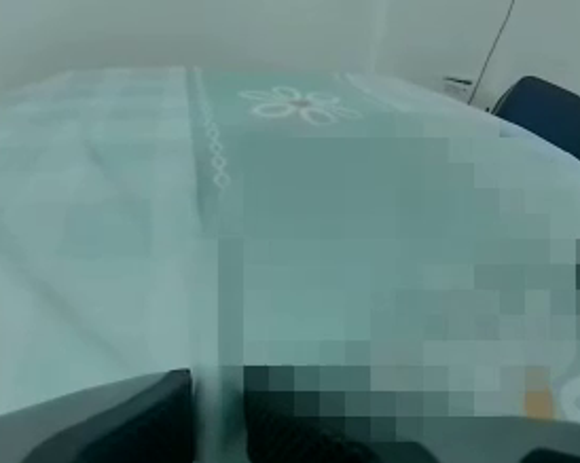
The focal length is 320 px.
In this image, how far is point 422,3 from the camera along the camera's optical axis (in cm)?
103.5

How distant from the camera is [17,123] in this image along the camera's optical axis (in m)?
0.211

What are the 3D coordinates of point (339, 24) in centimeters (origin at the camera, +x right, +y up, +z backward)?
(19.6, 69.5, -98.9)

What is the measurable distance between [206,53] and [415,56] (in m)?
0.841

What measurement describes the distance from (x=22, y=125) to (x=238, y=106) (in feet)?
0.672

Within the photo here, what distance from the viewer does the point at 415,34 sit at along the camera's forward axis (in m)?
1.113

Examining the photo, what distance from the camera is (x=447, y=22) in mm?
1138

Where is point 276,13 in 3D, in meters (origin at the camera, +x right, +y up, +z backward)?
(-0.014, 0.649, -0.848)

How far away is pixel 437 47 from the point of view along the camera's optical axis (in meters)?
1.192

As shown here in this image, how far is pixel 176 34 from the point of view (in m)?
0.729

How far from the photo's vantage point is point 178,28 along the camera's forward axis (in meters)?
0.722

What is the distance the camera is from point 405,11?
1042 millimetres

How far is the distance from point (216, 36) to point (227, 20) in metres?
0.057

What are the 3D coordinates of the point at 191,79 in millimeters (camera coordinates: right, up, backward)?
(-117, 193, -363)

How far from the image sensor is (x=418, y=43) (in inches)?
44.93
